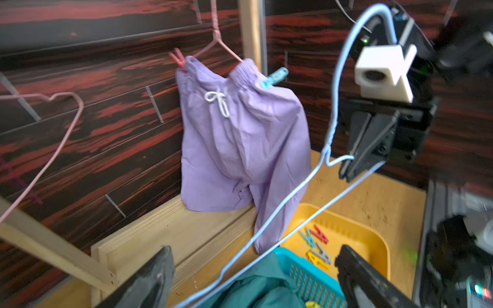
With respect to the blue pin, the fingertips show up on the left side of the frame.
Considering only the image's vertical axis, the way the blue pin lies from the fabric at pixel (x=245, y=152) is up.
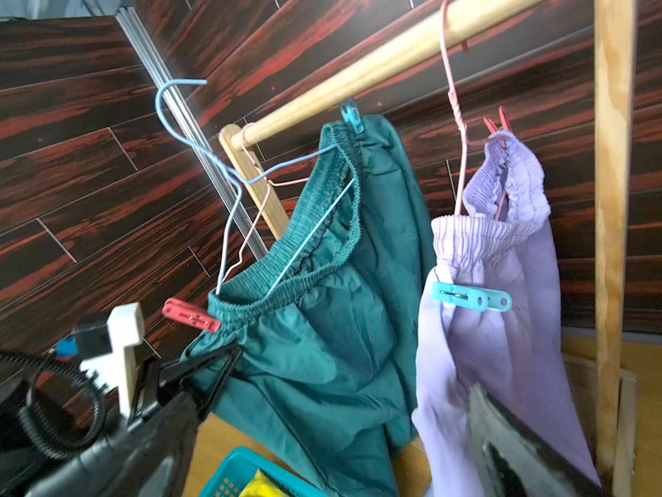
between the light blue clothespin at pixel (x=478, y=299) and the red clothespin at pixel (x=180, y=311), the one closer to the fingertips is the light blue clothespin.
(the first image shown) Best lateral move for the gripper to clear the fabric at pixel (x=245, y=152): right.
